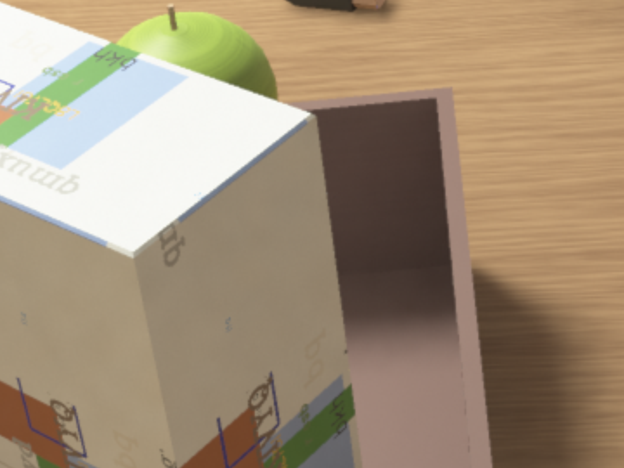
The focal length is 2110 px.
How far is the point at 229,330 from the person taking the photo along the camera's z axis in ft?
1.52

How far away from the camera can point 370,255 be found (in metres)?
0.76

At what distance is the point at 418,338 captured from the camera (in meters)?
0.73

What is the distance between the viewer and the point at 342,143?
0.73m

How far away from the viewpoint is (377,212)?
744 mm

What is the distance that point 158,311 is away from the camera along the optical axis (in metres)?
0.44

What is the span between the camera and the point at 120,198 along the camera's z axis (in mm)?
446

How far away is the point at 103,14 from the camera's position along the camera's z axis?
936 mm

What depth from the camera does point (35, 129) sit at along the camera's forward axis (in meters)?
0.47
